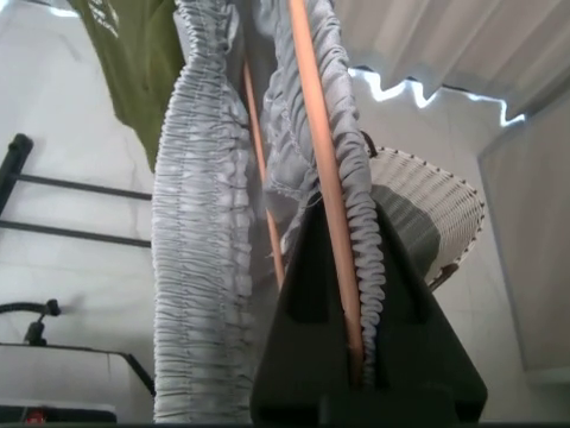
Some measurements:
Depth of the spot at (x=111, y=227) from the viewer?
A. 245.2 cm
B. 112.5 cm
B

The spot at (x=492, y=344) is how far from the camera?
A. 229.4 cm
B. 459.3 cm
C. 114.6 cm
C

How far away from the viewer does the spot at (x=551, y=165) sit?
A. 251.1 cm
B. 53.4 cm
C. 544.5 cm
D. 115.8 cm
D

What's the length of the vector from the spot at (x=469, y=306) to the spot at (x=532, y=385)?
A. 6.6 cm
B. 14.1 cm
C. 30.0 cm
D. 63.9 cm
C

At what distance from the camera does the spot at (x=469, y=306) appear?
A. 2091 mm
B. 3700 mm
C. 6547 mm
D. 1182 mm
D

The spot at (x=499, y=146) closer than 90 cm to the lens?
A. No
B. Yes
A

